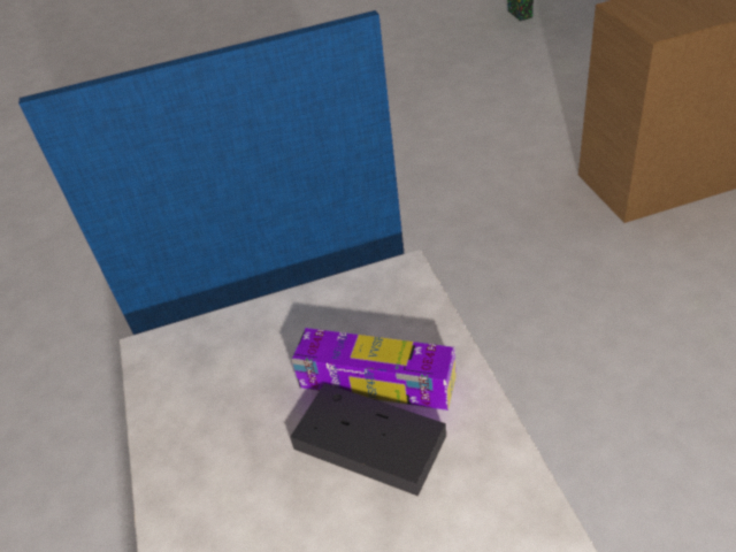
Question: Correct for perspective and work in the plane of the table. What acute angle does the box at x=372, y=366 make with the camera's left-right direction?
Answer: Approximately 15 degrees

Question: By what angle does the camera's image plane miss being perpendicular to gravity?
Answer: Approximately 47 degrees

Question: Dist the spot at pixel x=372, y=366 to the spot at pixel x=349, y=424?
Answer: Approximately 0.09 meters

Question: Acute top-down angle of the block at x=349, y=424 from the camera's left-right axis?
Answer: Approximately 26 degrees

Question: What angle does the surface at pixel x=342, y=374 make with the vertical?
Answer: Approximately 0 degrees

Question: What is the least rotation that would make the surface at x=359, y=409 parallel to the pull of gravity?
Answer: Approximately 90 degrees

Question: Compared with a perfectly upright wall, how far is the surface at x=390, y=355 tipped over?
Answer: Approximately 90 degrees

